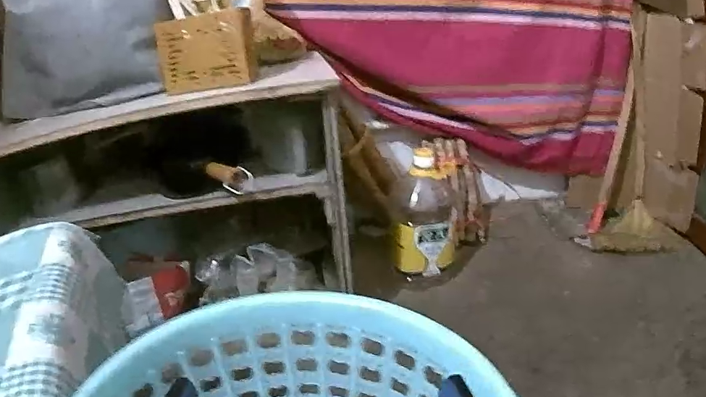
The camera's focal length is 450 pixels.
**What is the true 3D distance from the light blue perforated basket at (x=320, y=387) to the yellow-labelled bottle at (x=421, y=198)?**
75.2 centimetres

**Determine the length of the yellow-labelled bottle at (x=421, y=198).**
30.7 centimetres

**Which object has the greater depth, the light blue perforated basket or the yellow-labelled bottle at (x=421, y=198)?**
The yellow-labelled bottle

